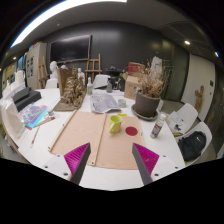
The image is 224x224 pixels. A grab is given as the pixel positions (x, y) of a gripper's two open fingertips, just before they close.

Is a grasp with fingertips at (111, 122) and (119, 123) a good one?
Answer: No

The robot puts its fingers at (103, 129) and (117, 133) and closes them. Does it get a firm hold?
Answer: No

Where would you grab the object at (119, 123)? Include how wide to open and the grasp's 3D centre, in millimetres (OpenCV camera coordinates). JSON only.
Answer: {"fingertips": [[109, 120], [121, 124]], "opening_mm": 90, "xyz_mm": [19, 72, 569]}

